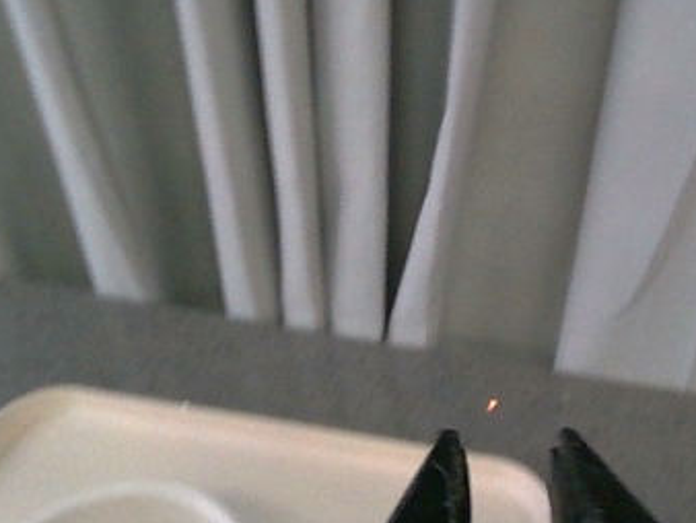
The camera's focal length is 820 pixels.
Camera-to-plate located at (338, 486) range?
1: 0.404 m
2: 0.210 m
1
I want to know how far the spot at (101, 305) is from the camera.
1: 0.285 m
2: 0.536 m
2
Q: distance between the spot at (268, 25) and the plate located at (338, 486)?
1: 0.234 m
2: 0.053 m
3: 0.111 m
1
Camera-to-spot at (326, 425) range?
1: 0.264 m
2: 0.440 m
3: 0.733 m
2
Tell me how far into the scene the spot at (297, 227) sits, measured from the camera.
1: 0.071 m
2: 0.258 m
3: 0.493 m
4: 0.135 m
3
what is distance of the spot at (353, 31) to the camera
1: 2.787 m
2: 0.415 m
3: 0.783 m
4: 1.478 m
2
